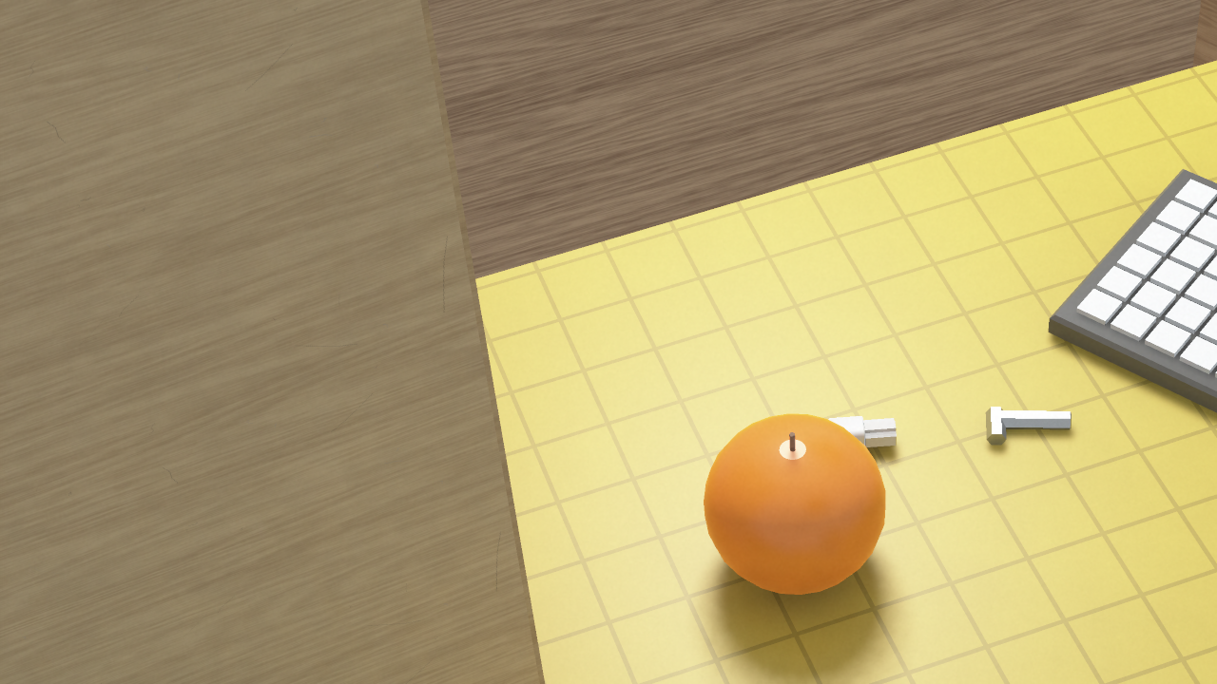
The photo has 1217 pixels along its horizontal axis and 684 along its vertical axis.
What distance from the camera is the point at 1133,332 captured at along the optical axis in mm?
1164

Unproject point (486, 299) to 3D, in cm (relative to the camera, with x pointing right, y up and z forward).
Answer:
(-6.3, 2.2, 123.9)

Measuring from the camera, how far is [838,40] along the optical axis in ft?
8.827

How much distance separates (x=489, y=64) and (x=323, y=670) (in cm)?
180.1

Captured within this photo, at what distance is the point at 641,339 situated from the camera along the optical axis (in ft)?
3.973

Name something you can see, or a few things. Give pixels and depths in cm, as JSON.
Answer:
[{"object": "hex key", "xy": [1022, 422], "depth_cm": 114.5}]

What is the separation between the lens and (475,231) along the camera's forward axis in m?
2.527

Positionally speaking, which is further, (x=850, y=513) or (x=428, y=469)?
(x=850, y=513)

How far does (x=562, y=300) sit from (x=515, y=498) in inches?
5.18

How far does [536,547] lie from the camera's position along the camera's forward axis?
1125mm

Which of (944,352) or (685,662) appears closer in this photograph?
(685,662)

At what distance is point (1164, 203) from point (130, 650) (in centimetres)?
59.3

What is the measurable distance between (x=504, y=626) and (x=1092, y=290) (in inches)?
14.57

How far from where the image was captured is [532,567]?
1117 mm

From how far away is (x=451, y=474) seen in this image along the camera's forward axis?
0.918m

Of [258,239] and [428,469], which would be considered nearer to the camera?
[258,239]

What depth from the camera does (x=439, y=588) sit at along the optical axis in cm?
96.1

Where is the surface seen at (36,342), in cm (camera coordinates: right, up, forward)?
(-18.8, 0.0, 79.0)
